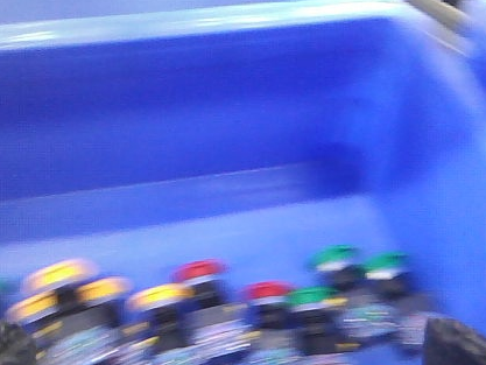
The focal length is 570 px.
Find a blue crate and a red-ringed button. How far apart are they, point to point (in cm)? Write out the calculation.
Blue crate: pixel (252, 137), depth ≈ 48.7 cm
Red-ringed button: pixel (201, 268), depth ≈ 43.4 cm
Gap in the image plane ≈ 11.6 cm
Depth gap = 48.7 - 43.4 = 5.3 cm
Total distance = √(gap in the image plane² + depth gap²) = √(11.6² + 5.3²) = 12.8 cm
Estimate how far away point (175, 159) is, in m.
0.49
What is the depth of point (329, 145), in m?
0.52
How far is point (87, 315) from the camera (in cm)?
37.9
